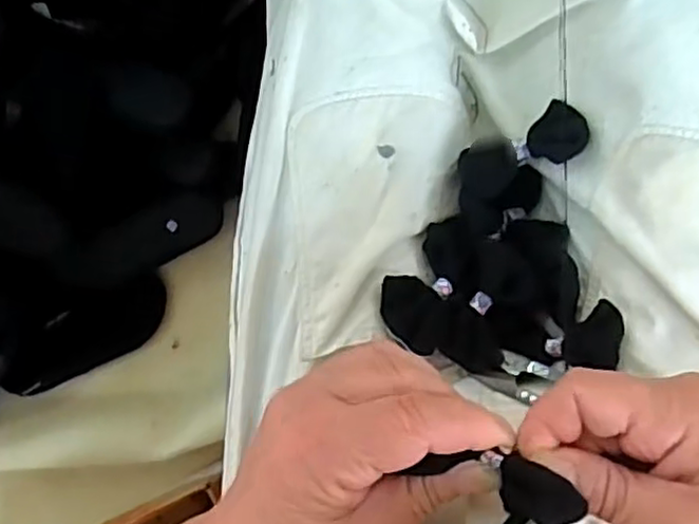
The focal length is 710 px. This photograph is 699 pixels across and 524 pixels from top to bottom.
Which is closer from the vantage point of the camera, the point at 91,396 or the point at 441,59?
the point at 441,59

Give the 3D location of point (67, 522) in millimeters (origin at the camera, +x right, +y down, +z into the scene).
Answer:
(-379, 349, 947)

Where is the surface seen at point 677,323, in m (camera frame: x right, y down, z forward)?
(0.170, 0.032, 0.366)

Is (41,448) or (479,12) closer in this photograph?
(479,12)

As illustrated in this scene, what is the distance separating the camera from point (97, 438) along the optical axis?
2.800 ft

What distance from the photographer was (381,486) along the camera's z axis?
26.1 centimetres

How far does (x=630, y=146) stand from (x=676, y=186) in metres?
0.032

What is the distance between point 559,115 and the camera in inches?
15.80

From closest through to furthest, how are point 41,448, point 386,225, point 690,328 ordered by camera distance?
point 690,328 → point 386,225 → point 41,448

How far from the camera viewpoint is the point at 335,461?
0.784 ft

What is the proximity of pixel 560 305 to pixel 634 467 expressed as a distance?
5.66 inches

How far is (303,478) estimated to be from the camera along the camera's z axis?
0.241 m

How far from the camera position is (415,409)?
0.810 ft

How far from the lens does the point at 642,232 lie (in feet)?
1.209

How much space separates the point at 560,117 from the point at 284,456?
258mm

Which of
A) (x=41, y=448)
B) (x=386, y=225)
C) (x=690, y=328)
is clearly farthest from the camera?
(x=41, y=448)

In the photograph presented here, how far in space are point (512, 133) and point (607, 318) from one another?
0.124 metres

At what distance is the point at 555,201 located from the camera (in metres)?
0.412

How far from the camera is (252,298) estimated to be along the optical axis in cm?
42.0

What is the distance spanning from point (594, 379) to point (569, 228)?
0.155m

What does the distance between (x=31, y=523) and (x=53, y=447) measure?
15.1cm

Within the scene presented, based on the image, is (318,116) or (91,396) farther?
(91,396)

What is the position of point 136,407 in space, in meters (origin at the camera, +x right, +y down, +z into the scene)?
(-0.259, 0.177, 0.859)
